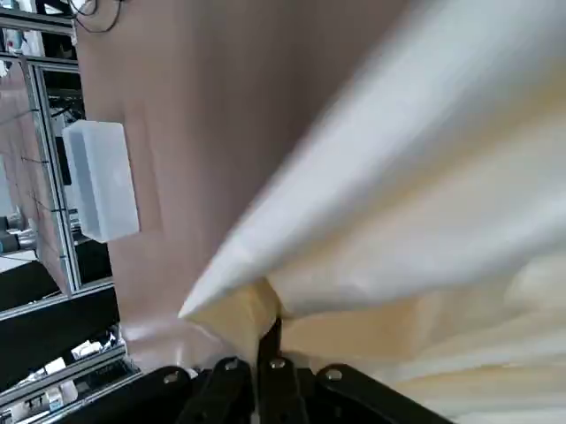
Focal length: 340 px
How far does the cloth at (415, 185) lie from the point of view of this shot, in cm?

19

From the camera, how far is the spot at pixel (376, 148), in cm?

16

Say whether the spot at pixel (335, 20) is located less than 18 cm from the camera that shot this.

no

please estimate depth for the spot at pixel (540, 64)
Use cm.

18

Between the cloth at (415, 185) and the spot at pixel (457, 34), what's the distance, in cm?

8

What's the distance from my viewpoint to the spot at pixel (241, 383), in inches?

4

